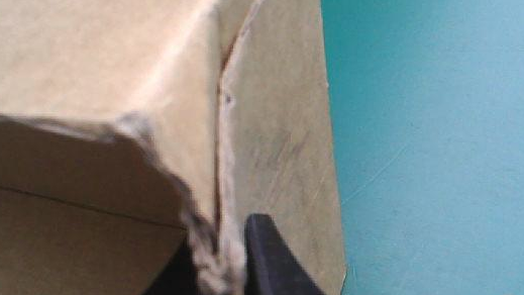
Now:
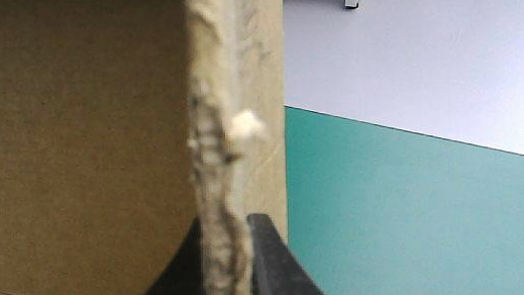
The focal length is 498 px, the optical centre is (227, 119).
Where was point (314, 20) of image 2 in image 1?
out of view
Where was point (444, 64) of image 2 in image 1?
out of view
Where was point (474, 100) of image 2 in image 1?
out of view
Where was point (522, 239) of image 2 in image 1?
out of view
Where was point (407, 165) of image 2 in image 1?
out of view
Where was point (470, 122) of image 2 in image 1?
out of view
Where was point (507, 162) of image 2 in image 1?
out of view
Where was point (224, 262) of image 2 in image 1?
moved
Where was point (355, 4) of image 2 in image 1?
out of view
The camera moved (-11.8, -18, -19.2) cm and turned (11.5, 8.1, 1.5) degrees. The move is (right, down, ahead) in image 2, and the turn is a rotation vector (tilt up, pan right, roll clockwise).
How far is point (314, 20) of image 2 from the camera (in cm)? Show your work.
In image 1: out of view, so can't triangulate
Estimated depth: about 222.2 cm
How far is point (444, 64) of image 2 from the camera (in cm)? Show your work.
In image 1: out of view, so can't triangulate
Estimated depth: about 192.2 cm
